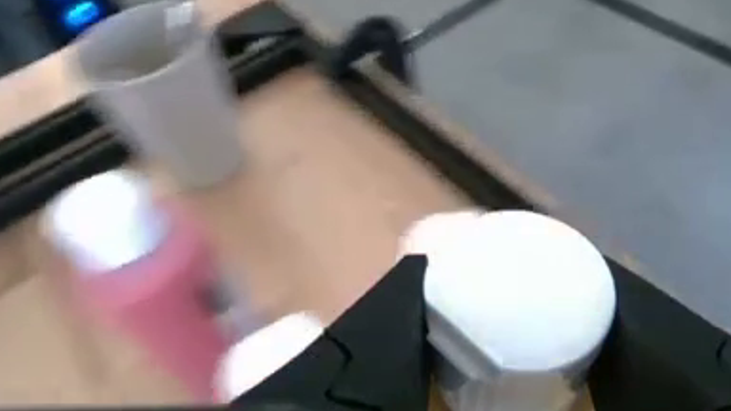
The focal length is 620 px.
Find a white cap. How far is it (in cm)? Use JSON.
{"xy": [103, 219], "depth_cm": 21.1}
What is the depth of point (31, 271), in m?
0.402
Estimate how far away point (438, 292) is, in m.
0.087
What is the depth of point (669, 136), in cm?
154.9
